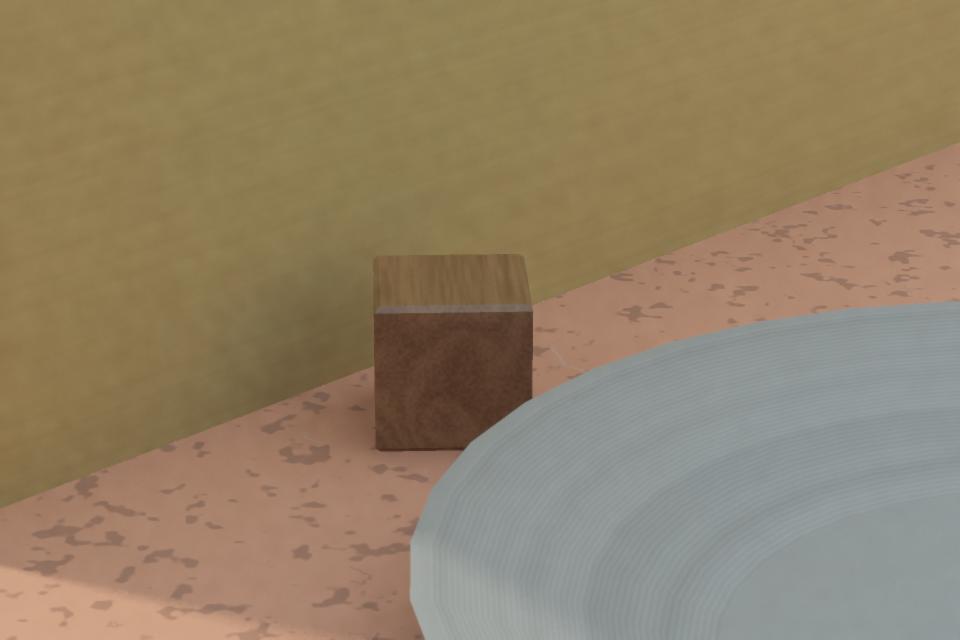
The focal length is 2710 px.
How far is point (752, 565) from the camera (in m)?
0.461
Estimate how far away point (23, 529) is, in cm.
48.4
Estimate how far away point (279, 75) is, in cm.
51.6
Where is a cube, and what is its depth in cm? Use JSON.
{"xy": [449, 347], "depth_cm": 50.8}
